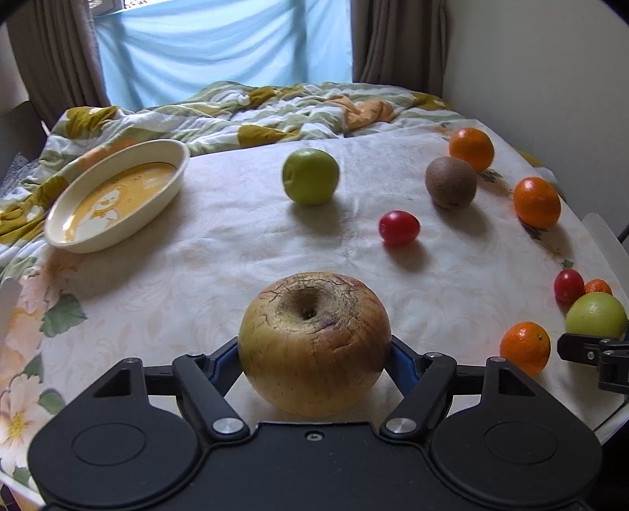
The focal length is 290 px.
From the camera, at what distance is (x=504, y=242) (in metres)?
0.227

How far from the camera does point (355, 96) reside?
0.964m

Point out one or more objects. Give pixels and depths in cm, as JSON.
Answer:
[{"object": "rumpled patterned quilt", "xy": [275, 110], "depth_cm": 88.3}, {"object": "pale floral tablecloth", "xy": [236, 244], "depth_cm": 23.1}]

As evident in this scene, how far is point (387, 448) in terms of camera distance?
54 millimetres

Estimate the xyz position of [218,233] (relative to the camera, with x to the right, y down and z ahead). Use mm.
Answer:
(-82, -35, 239)

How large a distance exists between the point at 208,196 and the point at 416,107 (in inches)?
37.06

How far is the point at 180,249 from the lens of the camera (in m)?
0.229

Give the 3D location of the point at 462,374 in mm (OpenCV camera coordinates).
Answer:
(51, 34, 88)

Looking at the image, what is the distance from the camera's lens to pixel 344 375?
0.107 meters

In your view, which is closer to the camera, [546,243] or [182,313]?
[182,313]

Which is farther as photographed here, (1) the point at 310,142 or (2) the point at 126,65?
(2) the point at 126,65

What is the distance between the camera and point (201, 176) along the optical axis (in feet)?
0.998

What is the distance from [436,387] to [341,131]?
2.565 feet

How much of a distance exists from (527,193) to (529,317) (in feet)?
0.425

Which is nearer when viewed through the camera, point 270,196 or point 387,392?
point 387,392

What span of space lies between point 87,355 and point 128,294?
62 millimetres

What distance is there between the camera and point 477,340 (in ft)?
0.558

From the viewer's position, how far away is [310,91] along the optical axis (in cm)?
95.1
